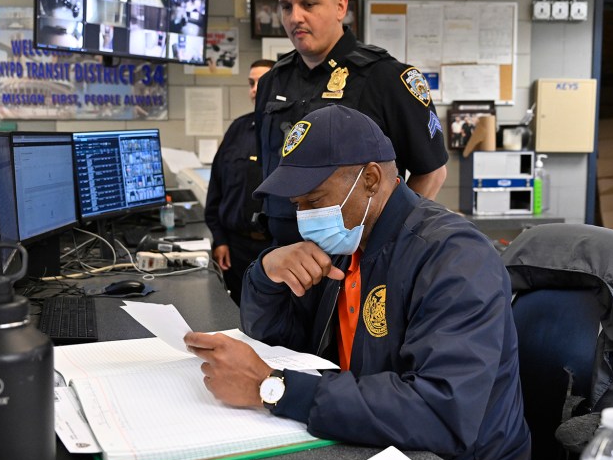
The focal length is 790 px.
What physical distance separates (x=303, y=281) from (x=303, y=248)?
0.06 meters

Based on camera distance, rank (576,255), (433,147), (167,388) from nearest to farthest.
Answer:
(167,388)
(576,255)
(433,147)

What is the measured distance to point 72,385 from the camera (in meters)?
1.25

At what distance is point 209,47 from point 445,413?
414 centimetres

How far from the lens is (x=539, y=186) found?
5114 mm

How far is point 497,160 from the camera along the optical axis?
5.03 metres

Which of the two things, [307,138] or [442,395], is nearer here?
[442,395]

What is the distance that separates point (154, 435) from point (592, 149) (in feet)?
15.9

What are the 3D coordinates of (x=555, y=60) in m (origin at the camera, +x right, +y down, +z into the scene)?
(1.68, -1.14, 5.34)

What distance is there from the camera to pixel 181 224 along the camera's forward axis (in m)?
4.05

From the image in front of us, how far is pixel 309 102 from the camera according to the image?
2542mm

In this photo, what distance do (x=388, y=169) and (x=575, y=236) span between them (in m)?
0.39

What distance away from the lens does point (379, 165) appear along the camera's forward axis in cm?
146

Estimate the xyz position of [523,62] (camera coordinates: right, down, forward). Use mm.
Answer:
(1443, -1114, 5270)

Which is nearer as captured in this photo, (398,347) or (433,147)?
(398,347)

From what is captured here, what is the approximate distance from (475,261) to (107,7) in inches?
134

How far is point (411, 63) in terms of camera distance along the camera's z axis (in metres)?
5.06

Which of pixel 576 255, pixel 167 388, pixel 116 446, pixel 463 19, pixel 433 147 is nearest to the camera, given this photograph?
pixel 116 446

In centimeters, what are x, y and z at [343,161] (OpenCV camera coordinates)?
(7, -12, 142)

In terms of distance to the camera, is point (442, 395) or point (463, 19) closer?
point (442, 395)

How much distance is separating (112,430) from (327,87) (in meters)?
1.69

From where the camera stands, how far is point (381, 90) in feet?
8.20

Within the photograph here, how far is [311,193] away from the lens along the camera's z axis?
4.76 feet
